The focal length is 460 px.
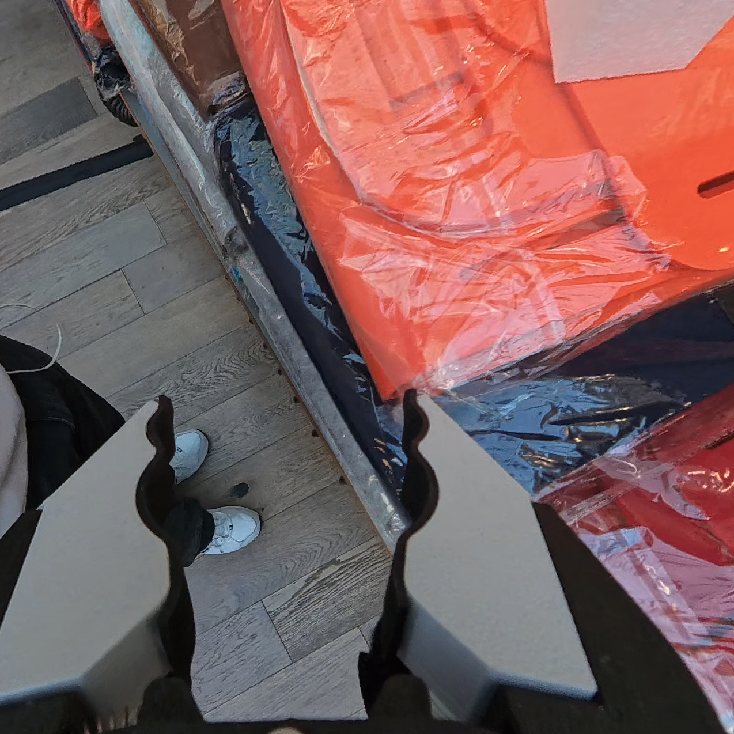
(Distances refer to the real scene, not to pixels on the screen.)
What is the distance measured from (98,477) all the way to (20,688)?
1.76 inches

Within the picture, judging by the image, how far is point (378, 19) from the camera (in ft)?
0.74

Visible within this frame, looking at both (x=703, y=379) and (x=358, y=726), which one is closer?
(x=358, y=726)

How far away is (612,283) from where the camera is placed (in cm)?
20.7

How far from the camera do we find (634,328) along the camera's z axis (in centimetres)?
26.4

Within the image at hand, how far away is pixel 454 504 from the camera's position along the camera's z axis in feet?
0.30

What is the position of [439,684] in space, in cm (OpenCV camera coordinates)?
(1.1, 4.7, 6.4)

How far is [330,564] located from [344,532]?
0.09m

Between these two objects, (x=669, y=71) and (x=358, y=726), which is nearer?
(x=358, y=726)

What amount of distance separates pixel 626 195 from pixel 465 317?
0.07 m

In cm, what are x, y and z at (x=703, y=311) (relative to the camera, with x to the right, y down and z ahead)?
(16.4, -2.3, 26.9)

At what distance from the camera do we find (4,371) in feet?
1.01

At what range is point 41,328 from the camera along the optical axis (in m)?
1.21

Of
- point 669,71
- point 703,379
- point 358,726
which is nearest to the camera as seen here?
point 358,726

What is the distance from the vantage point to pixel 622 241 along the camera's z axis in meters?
0.21

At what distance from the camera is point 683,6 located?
0.19m

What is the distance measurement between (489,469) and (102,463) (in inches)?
3.31

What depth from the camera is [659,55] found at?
0.693ft

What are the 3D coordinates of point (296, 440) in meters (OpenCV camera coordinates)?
(-0.190, 0.200, 1.184)

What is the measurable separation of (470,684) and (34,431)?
0.37 meters

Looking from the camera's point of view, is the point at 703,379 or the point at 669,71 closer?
the point at 669,71

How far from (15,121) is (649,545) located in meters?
1.89

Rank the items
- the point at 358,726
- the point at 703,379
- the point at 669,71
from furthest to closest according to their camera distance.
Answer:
the point at 703,379, the point at 669,71, the point at 358,726
